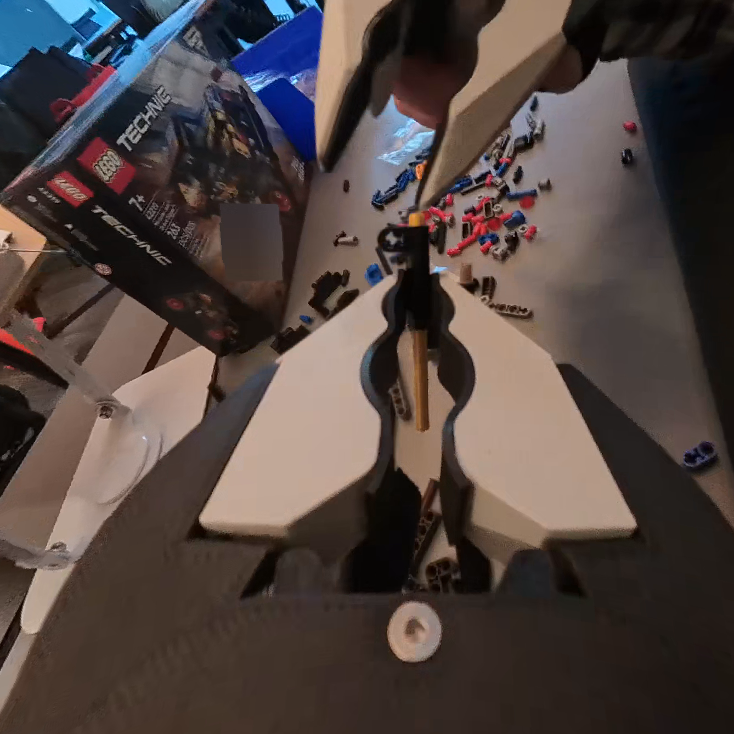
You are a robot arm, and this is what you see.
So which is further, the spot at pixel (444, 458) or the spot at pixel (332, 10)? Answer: The spot at pixel (332, 10) is the more distant one.
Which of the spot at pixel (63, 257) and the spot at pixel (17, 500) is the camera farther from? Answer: The farther one is the spot at pixel (63, 257).
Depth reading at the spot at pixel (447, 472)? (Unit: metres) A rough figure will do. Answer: Looks like 0.07 m.
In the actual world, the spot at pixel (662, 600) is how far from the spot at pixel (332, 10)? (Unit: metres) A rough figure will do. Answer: Around 0.15 m, point to point.
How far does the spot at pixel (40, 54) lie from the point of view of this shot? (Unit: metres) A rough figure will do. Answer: 2.77 m from the camera.
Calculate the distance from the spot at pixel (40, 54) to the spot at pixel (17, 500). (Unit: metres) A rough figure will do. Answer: They're about 3.42 m apart.
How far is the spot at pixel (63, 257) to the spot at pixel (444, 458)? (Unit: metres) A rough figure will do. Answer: Roughly 4.57 m in a straight line.
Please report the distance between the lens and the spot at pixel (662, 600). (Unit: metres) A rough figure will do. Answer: 0.05 m from the camera.
